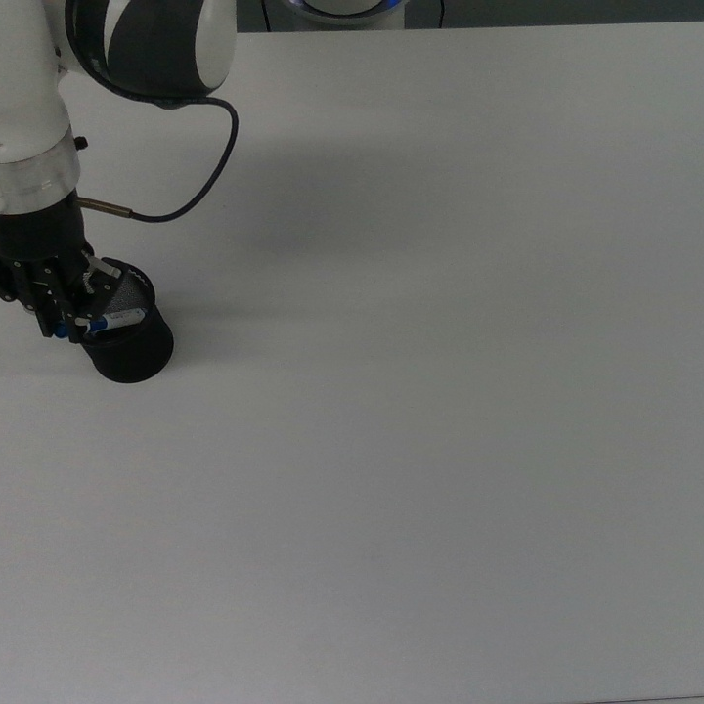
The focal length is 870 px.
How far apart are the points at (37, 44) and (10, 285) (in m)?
0.263
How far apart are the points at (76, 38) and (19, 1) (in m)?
0.063
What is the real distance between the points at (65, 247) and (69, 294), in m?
0.066
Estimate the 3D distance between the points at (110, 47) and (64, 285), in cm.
21.8
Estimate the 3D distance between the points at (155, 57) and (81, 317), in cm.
27.6
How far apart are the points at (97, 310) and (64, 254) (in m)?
0.063
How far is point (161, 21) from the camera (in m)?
0.562
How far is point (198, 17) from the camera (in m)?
0.571
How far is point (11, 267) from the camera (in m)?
0.698
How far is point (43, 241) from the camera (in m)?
0.653
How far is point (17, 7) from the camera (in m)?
0.520
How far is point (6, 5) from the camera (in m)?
0.513
